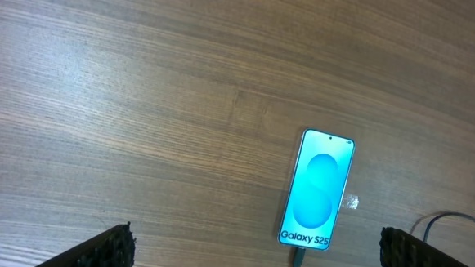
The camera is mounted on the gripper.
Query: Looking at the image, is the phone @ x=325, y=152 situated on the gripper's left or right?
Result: Right.
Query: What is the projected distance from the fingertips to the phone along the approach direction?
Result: Approximately 222mm.
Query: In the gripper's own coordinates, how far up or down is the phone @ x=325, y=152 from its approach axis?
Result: 77mm down.
